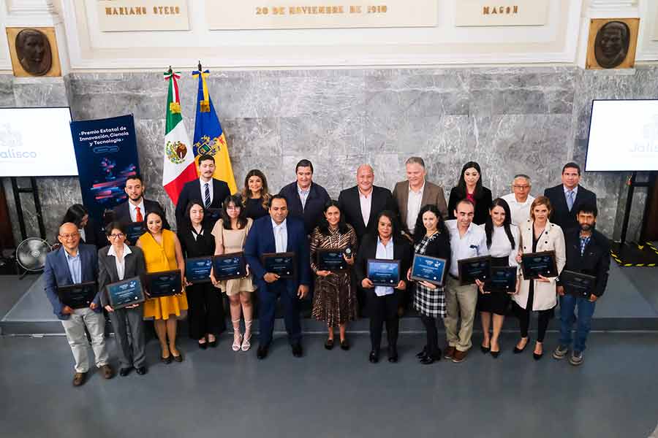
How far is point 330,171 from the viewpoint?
8633mm

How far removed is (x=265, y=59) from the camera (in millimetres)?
8164

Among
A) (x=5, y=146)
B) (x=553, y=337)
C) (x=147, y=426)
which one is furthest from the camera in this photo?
(x=5, y=146)

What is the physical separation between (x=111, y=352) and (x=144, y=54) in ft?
12.8

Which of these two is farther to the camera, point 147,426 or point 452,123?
point 452,123

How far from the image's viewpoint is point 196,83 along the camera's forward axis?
8.23 m

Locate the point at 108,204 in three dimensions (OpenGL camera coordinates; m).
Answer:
(-2.81, 0.19, -8.02)

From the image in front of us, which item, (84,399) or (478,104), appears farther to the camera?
(478,104)

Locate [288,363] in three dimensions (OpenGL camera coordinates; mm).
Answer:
(-408, -1460, -6328)

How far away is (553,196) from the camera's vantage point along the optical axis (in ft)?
22.2

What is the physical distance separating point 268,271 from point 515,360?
2609 millimetres

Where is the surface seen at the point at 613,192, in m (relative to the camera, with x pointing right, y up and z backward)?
(3.79, 0.36, -8.39)

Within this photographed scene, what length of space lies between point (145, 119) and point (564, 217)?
5.38 meters

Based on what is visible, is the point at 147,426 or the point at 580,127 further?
the point at 580,127

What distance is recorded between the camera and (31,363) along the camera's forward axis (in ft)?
21.2

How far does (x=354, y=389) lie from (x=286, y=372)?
71cm

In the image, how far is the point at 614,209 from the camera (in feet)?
27.9

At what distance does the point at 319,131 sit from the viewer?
842 centimetres

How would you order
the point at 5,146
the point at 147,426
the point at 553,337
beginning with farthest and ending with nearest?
the point at 5,146
the point at 553,337
the point at 147,426

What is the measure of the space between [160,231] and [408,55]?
4.08m

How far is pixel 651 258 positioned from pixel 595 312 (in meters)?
1.95

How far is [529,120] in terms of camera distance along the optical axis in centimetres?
830

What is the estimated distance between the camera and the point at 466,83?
26.8 ft
